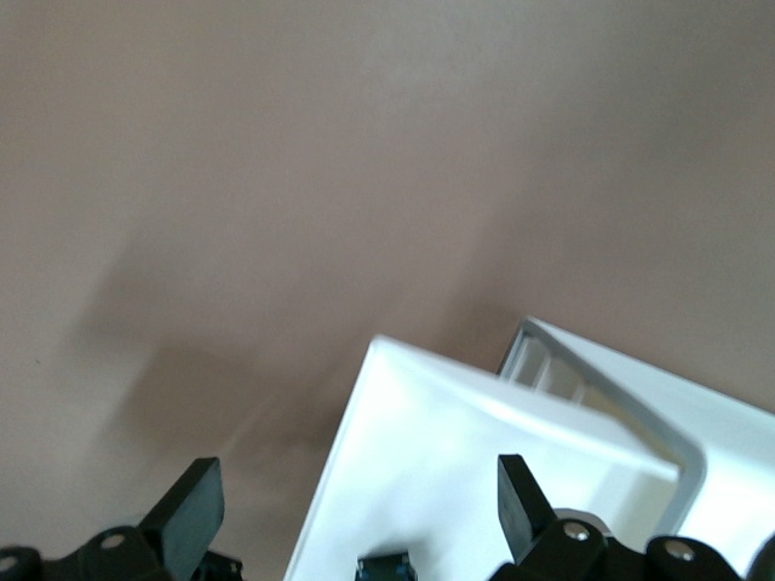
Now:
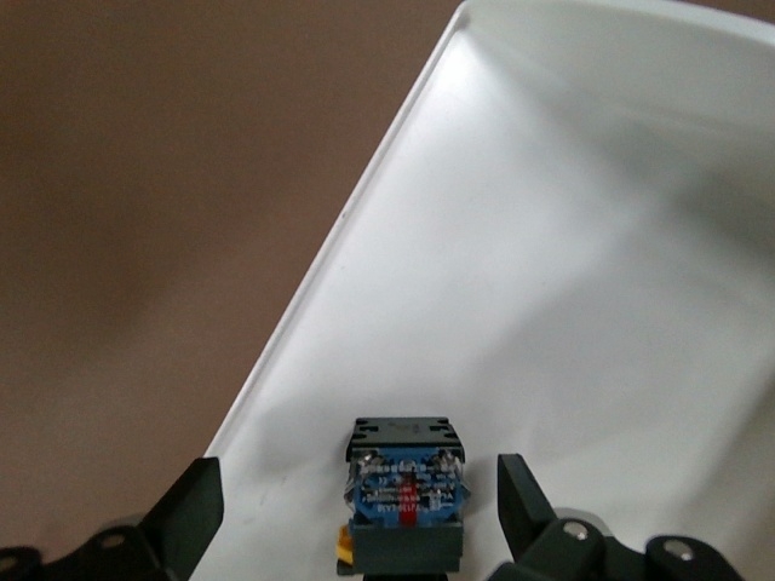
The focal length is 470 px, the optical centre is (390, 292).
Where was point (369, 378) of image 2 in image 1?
[361, 534]
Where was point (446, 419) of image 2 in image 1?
[407, 551]
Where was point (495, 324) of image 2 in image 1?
[427, 496]
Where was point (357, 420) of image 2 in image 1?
[358, 557]
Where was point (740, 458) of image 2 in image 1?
hidden
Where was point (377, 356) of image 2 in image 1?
[362, 523]
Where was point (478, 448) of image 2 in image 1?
[429, 559]
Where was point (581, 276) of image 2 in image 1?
[472, 463]
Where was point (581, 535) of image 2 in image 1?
on the gripper
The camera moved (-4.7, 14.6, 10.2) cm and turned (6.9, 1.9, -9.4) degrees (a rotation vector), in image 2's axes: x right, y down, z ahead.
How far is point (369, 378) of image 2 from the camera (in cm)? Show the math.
In image 1: (361, 534)
Lens distortion: small
With the camera's turn undone = (361, 534) rotated by (-6.9, -1.9, 9.4) degrees = (296, 601)
Disparity in y = 601 - 378 = 223 px
Pixels from centre = 601 - 292 = 309 px
Depth = (focal length * move down - pixels from centre * move ahead) / disparity = (470 * 14.6 - 309 * 10.2) / 223 = (6862 - 3151.8) / 223 = 3710.2 / 223 = 16.6 cm
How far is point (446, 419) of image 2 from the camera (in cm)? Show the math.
In image 1: (407, 551)
Lens distortion: small
With the camera's turn undone = (407, 551) rotated by (-6.9, -1.9, 9.4) degrees = (341, 628)
Disparity in y = 628 - 419 = 209 px
Pixels from centre = 628 - 292 = 336 px
Depth = (focal length * move down - pixels from centre * move ahead) / disparity = (470 * 14.6 - 336 * 10.2) / 209 = (6862 - 3427.2) / 209 = 3434.8 / 209 = 16.4 cm
